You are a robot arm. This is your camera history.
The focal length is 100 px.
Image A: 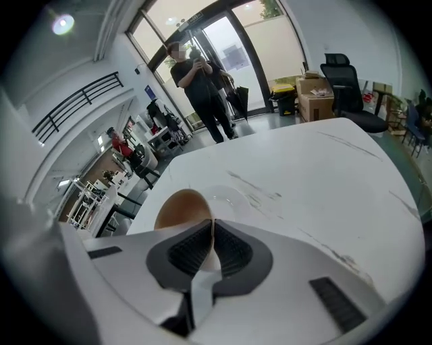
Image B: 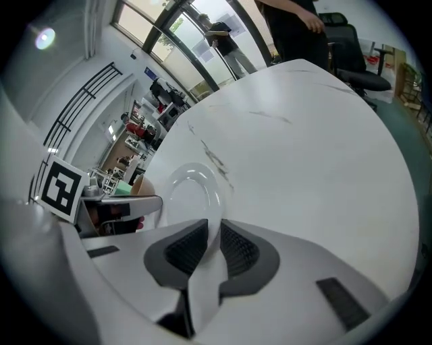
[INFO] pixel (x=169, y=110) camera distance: 2.23 metres
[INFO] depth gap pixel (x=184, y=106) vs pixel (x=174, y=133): 2.41 metres
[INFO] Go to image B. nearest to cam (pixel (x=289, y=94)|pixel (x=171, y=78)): pixel (x=289, y=94)
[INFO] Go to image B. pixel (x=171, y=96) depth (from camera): 2.48 metres
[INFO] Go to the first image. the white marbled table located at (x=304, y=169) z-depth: 0.15 metres
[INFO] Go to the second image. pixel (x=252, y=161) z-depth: 0.13 metres
